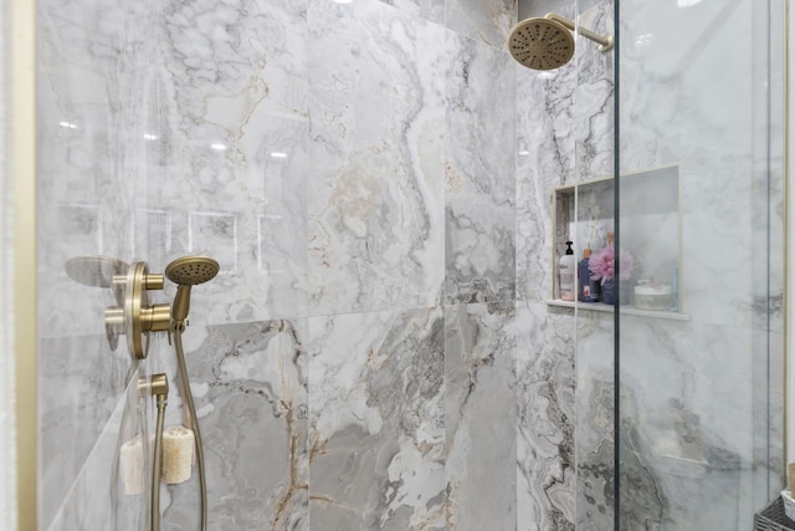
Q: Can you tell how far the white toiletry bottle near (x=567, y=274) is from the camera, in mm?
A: About 1646 mm.
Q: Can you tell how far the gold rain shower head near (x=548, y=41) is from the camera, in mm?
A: About 1178 mm.
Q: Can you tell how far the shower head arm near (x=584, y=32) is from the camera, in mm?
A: About 1196 mm.
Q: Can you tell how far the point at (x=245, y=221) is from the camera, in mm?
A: About 1279 mm.
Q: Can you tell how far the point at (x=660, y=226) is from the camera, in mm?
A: About 945 mm.
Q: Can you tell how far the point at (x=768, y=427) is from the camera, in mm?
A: About 981 mm.
